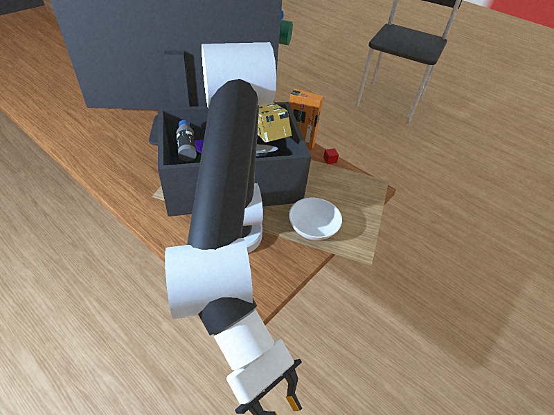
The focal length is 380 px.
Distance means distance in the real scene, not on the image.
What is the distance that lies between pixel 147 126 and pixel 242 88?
0.80 meters

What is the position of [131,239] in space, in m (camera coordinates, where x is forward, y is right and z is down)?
(1.804, -0.693, 0.154)

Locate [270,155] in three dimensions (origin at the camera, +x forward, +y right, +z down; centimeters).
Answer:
(122.1, -2.1, -16.7)

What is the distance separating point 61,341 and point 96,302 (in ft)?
0.61

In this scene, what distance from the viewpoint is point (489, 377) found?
1482mm

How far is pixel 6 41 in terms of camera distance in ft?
5.29

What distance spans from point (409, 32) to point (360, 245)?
214.6 cm

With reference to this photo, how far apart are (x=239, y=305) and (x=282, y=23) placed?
1.26 metres

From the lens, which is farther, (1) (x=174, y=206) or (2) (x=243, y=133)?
(1) (x=174, y=206)

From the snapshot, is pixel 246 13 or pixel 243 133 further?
pixel 246 13

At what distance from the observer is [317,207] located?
3.459 ft

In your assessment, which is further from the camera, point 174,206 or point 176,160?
point 176,160

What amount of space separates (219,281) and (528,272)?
6.186ft

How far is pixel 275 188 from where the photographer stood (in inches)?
40.47

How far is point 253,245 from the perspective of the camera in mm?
947

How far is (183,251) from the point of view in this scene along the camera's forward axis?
511mm

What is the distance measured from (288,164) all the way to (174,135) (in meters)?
0.38

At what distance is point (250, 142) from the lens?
0.58 metres

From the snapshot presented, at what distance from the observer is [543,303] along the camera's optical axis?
1.73 m

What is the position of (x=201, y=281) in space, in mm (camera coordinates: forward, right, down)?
(489, -98, 96)

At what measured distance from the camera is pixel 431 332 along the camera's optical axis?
1.59 meters

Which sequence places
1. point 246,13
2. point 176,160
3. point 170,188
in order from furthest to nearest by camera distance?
1. point 176,160
2. point 246,13
3. point 170,188

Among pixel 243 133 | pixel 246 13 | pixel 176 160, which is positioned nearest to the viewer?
pixel 243 133
